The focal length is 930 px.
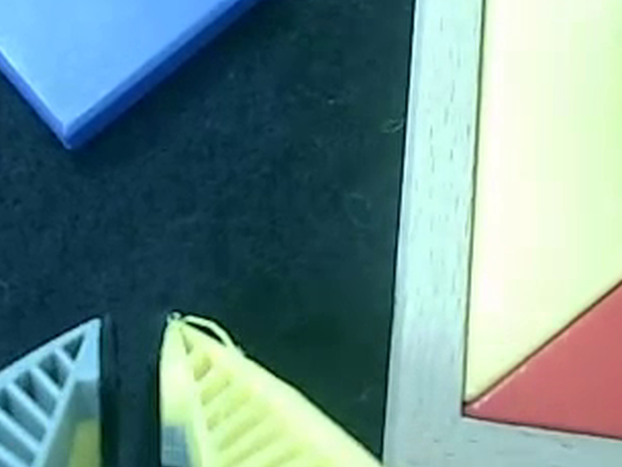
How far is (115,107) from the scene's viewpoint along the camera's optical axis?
0.490 feet

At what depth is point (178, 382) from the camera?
0.12 metres

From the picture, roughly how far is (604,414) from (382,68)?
64 mm

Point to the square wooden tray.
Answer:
(425, 235)

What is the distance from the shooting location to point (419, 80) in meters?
0.16

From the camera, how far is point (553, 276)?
0.15 metres

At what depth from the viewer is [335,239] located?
153 millimetres

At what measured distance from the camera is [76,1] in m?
0.15

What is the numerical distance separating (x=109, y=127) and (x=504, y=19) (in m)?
0.07

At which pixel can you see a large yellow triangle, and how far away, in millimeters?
(584, 192), 154 millimeters

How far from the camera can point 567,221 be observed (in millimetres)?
153

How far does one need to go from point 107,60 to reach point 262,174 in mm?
32

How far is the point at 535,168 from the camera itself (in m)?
0.15

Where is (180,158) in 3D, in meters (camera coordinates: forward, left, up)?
(0.154, 0.022, 0.013)

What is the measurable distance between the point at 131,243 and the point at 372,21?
5.6cm

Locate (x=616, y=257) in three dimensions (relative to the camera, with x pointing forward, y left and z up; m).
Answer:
(0.152, -0.046, -0.004)

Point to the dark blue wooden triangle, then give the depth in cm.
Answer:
(88, 29), 14.9 cm
